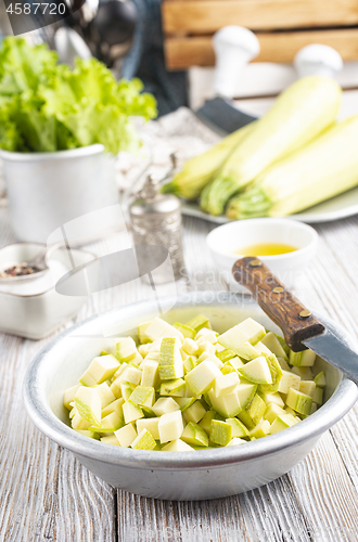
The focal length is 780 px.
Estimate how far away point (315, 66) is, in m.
1.169
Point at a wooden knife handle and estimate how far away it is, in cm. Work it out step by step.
Pixel: (278, 302)
Opposite edges: (240, 260), (309, 337)
Size in the image = √((309 − 240)² + (337 − 260)²) = 103 px
Real size ≈ 7.8 cm
Depth = focal length × real size / size in the image = 780 × 7.8 / 103 = 59.1 cm
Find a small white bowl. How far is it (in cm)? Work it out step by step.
Pixel: (264, 234)
Opposite edges: (207, 245), (316, 246)
Size in the image = √((316 − 207)² + (246 − 245)²) = 109 px
Real size ≈ 10.9 cm
Depth = focal length × real size / size in the image = 780 × 10.9 / 109 = 78.0 cm
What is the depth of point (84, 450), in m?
0.498
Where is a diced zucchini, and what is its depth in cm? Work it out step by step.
Pixel: (170, 360)
Opposite edges: (169, 337), (171, 379)
Size in the image = √((171 − 169)² + (379 − 337)²) = 42 px
Real size ≈ 3.0 cm
Depth = focal length × real size / size in the image = 780 × 3.0 / 42 = 55.7 cm
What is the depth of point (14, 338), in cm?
71.8
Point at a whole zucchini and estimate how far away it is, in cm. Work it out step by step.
Pixel: (276, 137)
Opposite edges: (202, 207), (334, 81)
Size in the image = √((334 − 202)² + (207 − 81)²) = 182 px
Real size ≈ 22.3 cm
Depth = focal length × real size / size in the image = 780 × 22.3 / 182 = 95.6 cm
